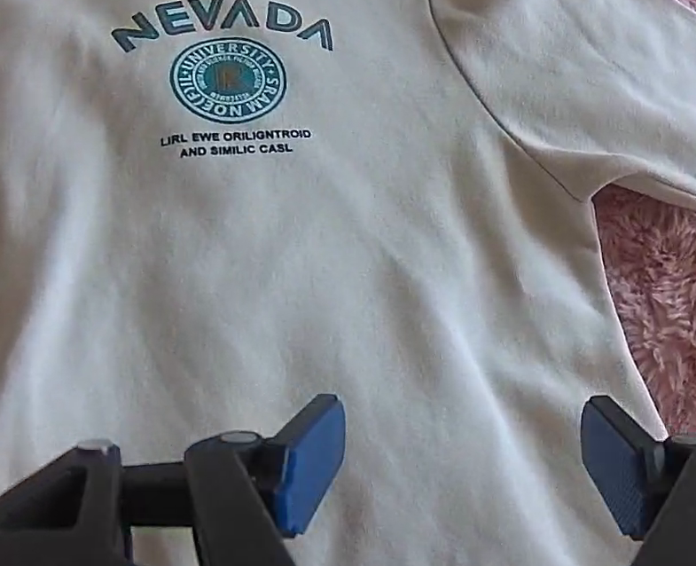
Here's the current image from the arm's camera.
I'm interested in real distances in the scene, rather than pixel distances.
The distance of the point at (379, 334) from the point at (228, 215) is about 6.5 cm.
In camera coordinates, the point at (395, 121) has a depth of 26.0 cm.
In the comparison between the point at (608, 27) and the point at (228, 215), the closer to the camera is the point at (228, 215).
